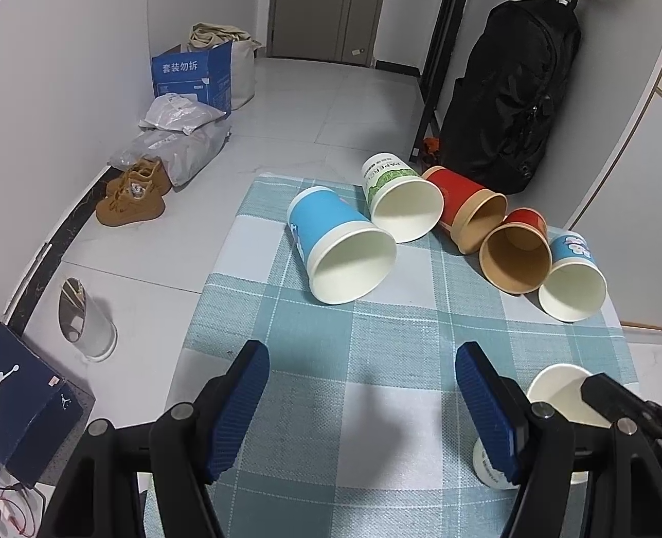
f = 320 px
<question>camera to the blue carton located at 192,72 distance pls
In centimetres, please. Return JSON.</question>
<answer>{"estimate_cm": 101.3}</answer>
<question>What distance is the surface at 213,319 from the camera at? In centimetres, please. Return JSON.</question>
<answer>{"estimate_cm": 23.3}</answer>
<question>Please compare the surface at 606,108 and the black backpack located at 511,87 and say which is nearer to the camera. Return JSON.</question>
<answer>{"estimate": "surface at 606,108"}</answer>
